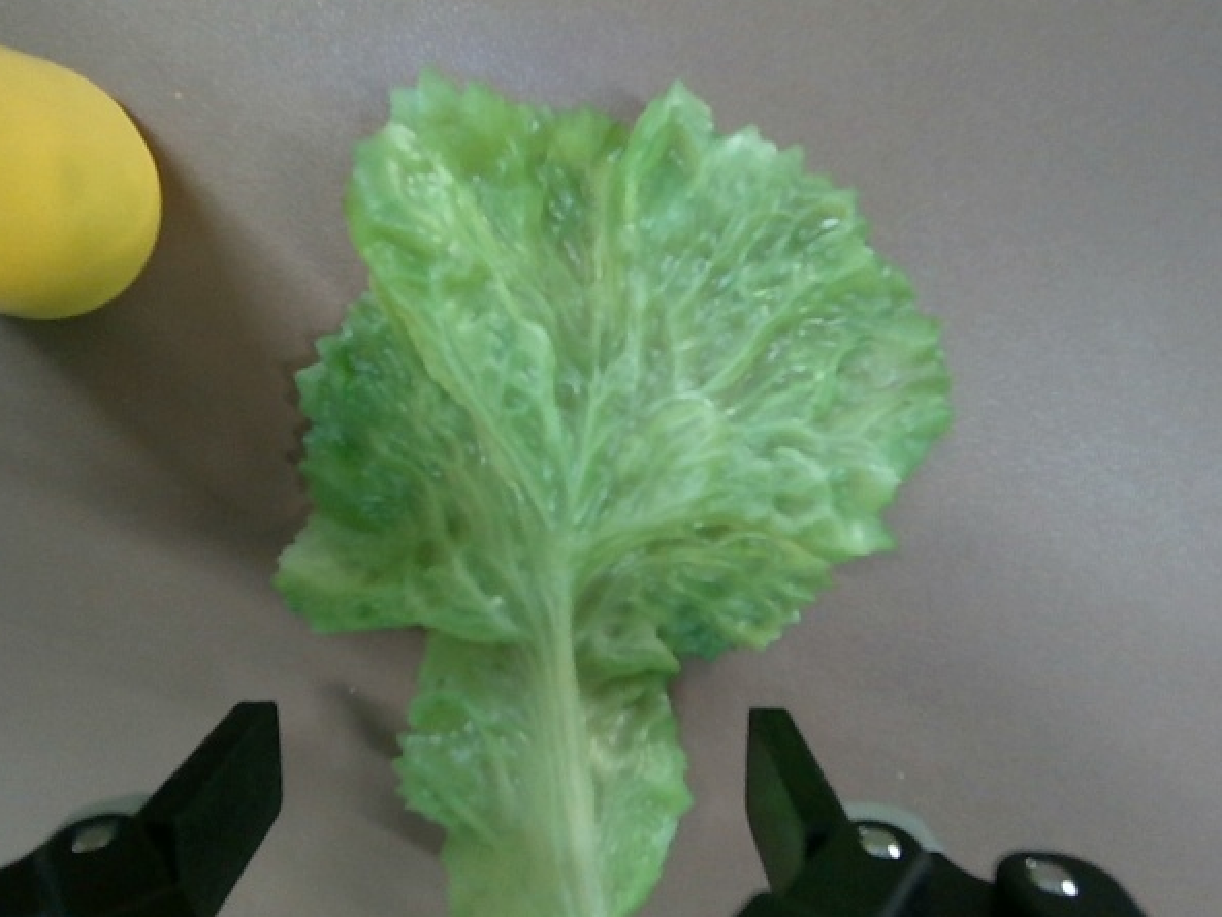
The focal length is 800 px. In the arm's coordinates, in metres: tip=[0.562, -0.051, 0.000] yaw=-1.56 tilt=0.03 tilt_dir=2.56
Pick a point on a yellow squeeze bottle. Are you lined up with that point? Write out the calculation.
Yellow squeeze bottle: at (34, 178)
Going straight down, the gripper lands at: (520, 725)
Offset right in the image ≈ -0.066 m
Offset up in the image ≈ 0.104 m
Image right, in the arm's axes = (cos(yaw), sin(yaw)) = (cos(-1.56), sin(-1.56)) = (0.011, -1.000)
Image up, in the arm's axes = (-sin(yaw), cos(yaw)) = (1.000, 0.011)
Move = offset right × image right + offset up × image up = -0.066 × (0.011, -1.000) + 0.104 × (1.000, 0.011) = (0.103, 0.067) m
New position = tip + move = (0.562, -0.051) + (0.103, 0.067) = (0.665, 0.016) m
Distance to move = √(0.103² + 0.067²) = 0.123 m
Lined up (within 0.02 m)? 0.123 ≥ 0.02, so no
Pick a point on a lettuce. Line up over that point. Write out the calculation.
Lettuce: at (630, 391)
Going straight down, the gripper lands at: (520, 725)
Offset right in the image ≈ 0.022 m
Offset up in the image ≈ 0.070 m
Image right, in the arm's axes = (cos(yaw), sin(yaw)) = (cos(-1.56), sin(-1.56)) = (0.011, -1.000)
Image up, in the arm's axes = (-sin(yaw), cos(yaw)) = (1.000, 0.011)
Move = offset right × image right + offset up × image up = 0.022 × (0.011, -1.000) + 0.070 × (1.000, 0.011) = (0.070, -0.021) m
New position = tip + move = (0.562, -0.051) + (0.070, -0.021) = (0.632, -0.072) m
Distance to move = √(0.070² + (-0.021)²) = 0.073 m
Lined up to begin with (within 0.02 m)? 0.073 ≥ 0.02, so no
